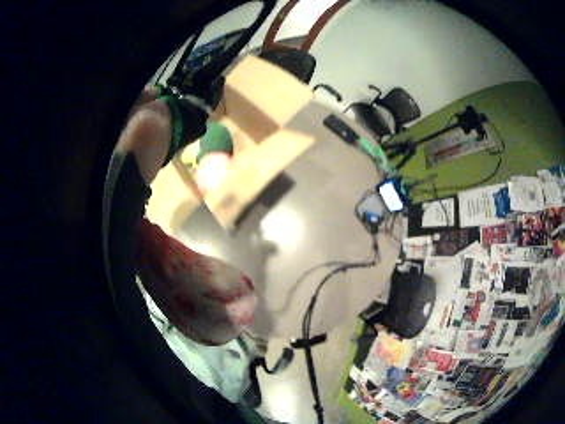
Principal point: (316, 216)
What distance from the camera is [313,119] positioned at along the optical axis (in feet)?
1.482

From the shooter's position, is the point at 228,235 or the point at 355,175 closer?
the point at 228,235

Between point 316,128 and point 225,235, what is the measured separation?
48.4 centimetres

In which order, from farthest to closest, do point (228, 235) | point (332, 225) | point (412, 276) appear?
point (412, 276) > point (332, 225) > point (228, 235)

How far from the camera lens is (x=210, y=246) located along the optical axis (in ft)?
0.948

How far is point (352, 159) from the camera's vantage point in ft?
1.624

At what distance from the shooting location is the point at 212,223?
298 millimetres

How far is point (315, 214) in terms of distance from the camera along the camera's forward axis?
16.20 inches

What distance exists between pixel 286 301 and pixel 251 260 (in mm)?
159

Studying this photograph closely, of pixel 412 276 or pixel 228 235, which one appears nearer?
pixel 228 235

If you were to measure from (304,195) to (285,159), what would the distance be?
21.6 centimetres

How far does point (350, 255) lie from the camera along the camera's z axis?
0.440 metres

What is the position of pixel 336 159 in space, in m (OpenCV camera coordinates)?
(0.075, -0.210, 0.466)

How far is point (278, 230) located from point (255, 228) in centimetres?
6.3

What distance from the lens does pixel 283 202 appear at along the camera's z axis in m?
0.380

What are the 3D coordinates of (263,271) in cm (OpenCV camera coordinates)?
(-14.2, 14.9, 33.6)

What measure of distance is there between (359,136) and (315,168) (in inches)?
10.68

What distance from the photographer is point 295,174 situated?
0.405 m

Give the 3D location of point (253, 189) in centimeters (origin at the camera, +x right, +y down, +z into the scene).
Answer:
(-8.9, -3.8, 17.8)

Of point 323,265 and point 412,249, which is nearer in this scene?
point 323,265

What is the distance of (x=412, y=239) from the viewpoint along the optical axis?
979 mm

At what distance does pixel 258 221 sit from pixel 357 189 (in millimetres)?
360

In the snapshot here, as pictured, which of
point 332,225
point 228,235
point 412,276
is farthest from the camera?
point 412,276
